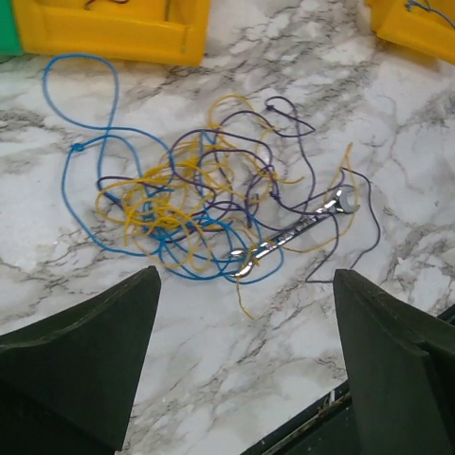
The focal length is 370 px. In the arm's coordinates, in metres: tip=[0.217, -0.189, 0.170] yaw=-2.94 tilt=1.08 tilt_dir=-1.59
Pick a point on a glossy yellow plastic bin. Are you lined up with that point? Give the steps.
Glossy yellow plastic bin: at (143, 30)
Going straight down, the gripper lands at: (180, 284)
Gap right in the image ≈ -0.042 m
Gap up in the image ≈ 0.175 m
Image right, in the arm's axes = (cos(yaw), sin(yaw)) = (cos(-2.94), sin(-2.94)) = (-0.980, -0.200)
Image up, in the arm's axes = (-sin(yaw), cos(yaw)) = (0.200, -0.980)
Move = gap right · image right + gap up · image up = -0.042 · (-0.980, -0.200) + 0.175 · (0.200, -0.980) = (0.076, -0.163) m
Target = tip + move = (0.217, -0.189) + (0.076, -0.163) = (0.293, -0.352) m
Length of the move = √(0.076² + (-0.163)²) = 0.180 m
Lined up (within 0.02 m)? 0.180 ≥ 0.02, so no
